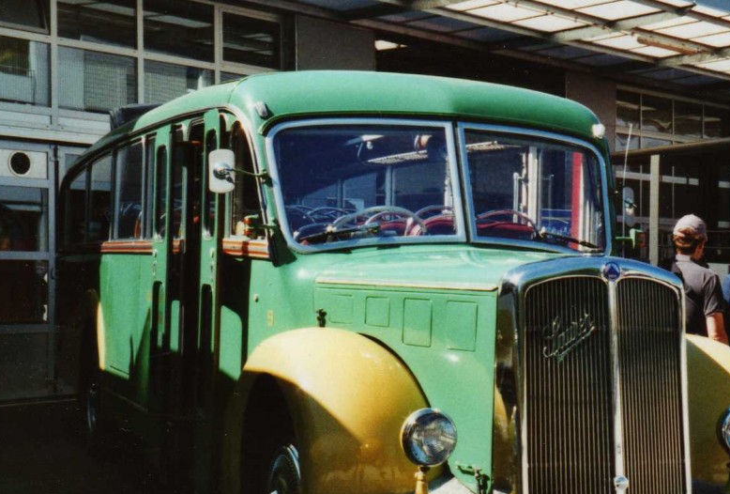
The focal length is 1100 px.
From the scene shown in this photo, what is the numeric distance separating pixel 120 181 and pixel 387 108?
3.26m

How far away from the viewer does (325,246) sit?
592 cm

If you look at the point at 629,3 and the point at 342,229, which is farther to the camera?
the point at 629,3

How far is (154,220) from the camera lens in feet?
25.5

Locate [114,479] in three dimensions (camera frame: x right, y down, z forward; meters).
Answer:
(-1.87, 1.74, 8.37)

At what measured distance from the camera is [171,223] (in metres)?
7.37

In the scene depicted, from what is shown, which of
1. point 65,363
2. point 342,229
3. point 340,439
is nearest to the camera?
point 340,439

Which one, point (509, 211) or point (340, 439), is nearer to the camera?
point (340, 439)

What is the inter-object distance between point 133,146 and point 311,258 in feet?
10.2

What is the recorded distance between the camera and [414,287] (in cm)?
511

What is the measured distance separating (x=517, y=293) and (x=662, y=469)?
1056mm

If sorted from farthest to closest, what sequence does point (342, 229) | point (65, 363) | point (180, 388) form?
1. point (65, 363)
2. point (180, 388)
3. point (342, 229)

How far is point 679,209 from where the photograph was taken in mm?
14558

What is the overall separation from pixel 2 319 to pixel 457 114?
25.6 ft

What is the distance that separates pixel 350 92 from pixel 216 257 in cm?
130

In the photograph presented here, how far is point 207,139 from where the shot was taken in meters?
6.83

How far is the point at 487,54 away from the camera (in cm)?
1720

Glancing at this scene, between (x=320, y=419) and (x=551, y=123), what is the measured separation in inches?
104

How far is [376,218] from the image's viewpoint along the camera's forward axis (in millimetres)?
6022

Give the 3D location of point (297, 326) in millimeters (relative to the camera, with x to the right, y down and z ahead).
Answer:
(-350, 416, 5815)

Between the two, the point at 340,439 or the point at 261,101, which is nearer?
the point at 340,439

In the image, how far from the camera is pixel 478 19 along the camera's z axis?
15.0m

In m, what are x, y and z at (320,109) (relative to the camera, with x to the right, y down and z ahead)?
(-0.25, -0.77, 6.22)
